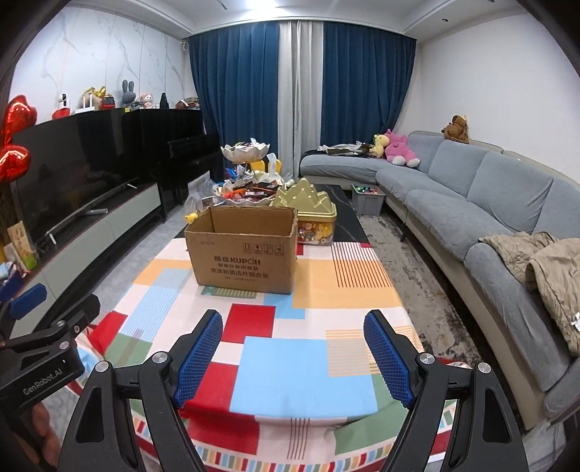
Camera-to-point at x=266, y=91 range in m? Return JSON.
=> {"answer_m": 2.27}
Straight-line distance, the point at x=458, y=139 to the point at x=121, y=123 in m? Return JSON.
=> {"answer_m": 3.09}
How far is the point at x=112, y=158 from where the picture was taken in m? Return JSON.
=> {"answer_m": 1.30}
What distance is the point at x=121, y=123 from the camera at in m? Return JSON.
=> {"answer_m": 1.28}
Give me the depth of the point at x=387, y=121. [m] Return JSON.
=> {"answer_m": 2.40}
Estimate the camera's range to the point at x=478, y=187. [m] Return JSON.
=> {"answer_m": 1.19}
